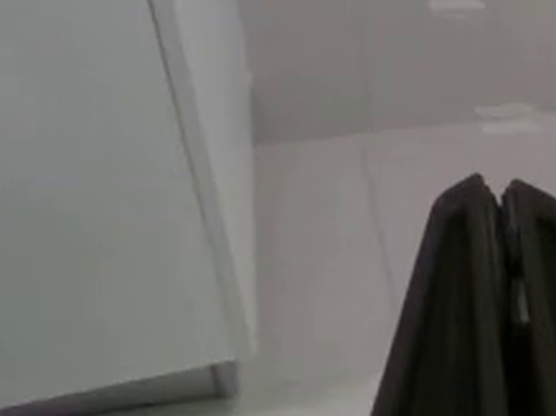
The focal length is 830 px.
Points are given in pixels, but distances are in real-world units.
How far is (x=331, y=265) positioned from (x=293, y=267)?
48 mm

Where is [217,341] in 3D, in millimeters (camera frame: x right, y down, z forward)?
(-54, 126, 800)

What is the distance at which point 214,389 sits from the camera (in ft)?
3.06

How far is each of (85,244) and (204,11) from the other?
23.4cm

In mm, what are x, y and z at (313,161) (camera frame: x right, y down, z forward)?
(54, -66, 1229)

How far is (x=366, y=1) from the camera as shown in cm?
123.5

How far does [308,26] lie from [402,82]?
0.571ft

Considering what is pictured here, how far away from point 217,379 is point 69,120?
1.228 ft

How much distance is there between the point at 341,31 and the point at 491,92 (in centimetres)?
26.9

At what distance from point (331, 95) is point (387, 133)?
0.380 ft

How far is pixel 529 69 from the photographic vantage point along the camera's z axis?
1306 millimetres

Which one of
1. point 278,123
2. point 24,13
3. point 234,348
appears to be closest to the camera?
point 24,13

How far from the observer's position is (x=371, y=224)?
110.7 cm

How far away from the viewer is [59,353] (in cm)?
81.0

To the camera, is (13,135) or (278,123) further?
(278,123)

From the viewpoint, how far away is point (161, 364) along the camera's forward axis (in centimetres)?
81.7

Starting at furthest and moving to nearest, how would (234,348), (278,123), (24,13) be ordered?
(278,123) > (234,348) > (24,13)

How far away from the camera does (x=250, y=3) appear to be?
1.24m

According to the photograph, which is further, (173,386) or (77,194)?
(173,386)

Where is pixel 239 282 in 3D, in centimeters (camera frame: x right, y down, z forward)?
(-3.2, 6.9, 76.3)

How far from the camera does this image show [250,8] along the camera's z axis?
124.2 cm

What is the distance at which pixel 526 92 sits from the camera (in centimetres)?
133.1

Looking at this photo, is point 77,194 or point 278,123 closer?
point 77,194
